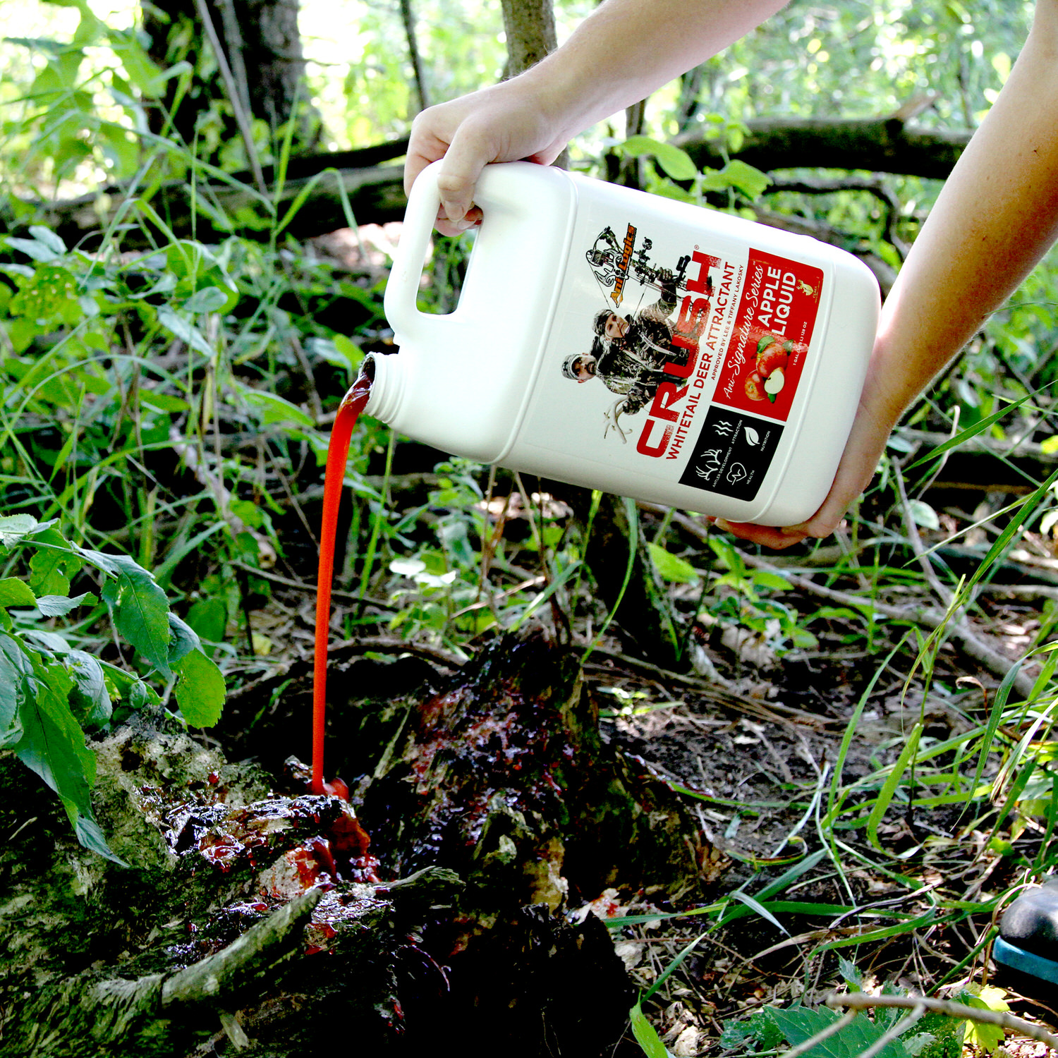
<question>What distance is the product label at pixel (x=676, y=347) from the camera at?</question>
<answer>0.898 m</answer>
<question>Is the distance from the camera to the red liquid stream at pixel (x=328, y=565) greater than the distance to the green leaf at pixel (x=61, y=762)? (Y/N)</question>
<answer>Y</answer>
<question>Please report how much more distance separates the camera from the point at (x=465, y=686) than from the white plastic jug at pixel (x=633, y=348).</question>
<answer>0.184 m</answer>
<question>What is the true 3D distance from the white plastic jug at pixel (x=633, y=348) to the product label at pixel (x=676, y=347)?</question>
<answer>0.027 m</answer>
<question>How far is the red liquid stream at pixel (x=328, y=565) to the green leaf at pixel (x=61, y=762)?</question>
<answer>0.276 m</answer>
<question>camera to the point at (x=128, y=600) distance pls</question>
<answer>0.820 m</answer>
